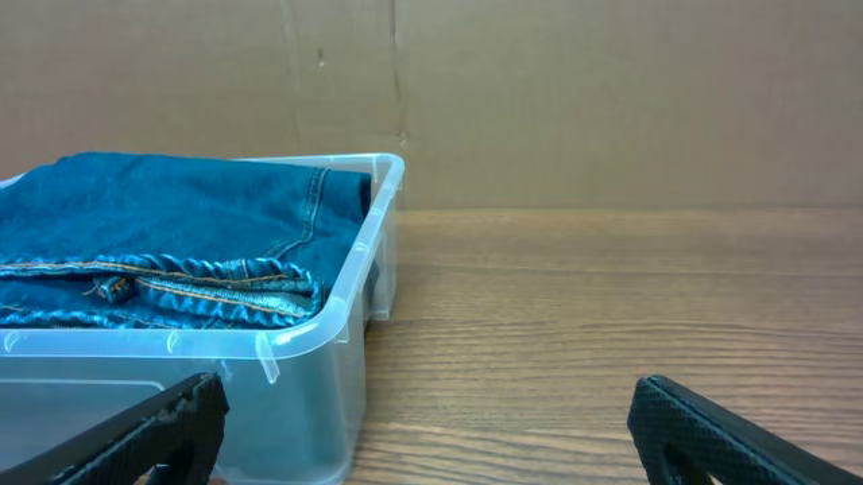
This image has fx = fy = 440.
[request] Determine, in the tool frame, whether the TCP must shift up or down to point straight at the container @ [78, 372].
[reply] Down.
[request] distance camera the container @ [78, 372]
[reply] 8.3 inches.
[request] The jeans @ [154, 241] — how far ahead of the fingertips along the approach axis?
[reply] 7.5 inches.
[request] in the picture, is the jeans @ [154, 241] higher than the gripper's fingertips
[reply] Yes.
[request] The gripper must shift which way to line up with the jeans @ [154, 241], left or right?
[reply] Left.
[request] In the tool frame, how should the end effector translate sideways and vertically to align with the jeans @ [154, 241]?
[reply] Left 7.2 inches, down 2.0 inches.
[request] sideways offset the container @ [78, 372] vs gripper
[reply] Left 6.7 inches.
